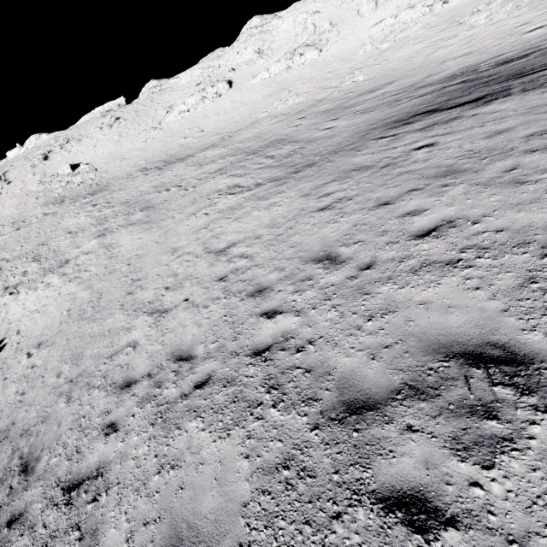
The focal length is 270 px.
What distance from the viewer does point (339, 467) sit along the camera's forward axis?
3.14m

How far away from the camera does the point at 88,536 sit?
4070mm

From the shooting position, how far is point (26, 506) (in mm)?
5266

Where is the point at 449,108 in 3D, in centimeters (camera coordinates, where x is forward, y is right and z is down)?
(1252, 808, -753)

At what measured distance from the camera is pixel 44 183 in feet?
134

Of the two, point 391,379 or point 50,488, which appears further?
point 50,488

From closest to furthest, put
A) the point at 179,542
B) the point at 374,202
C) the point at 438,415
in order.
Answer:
the point at 438,415, the point at 179,542, the point at 374,202

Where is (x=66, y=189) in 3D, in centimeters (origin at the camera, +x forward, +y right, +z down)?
(3947, -2991, -1215)

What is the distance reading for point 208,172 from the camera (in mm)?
23812

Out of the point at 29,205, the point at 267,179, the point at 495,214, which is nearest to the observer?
the point at 495,214

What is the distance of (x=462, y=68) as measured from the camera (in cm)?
2055

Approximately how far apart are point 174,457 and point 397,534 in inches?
132

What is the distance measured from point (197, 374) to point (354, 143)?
13435 millimetres

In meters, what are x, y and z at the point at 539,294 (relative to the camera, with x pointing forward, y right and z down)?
(3.67, 3.57, 0.28)

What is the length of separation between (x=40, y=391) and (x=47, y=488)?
5.17 meters

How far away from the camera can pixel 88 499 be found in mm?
4633

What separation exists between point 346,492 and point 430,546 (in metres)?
0.81

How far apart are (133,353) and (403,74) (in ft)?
112

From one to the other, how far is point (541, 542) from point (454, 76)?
85.0 feet

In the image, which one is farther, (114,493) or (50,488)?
(50,488)

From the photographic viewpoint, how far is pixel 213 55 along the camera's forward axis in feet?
199

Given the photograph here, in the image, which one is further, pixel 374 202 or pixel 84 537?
pixel 374 202

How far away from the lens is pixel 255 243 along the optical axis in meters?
9.93
